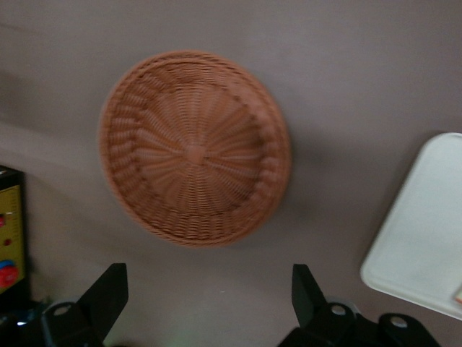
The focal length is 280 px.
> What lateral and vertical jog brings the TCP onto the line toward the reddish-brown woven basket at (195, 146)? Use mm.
left: 46 mm, up: 53 mm
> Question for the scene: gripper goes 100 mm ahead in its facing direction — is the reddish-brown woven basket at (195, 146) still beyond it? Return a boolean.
true
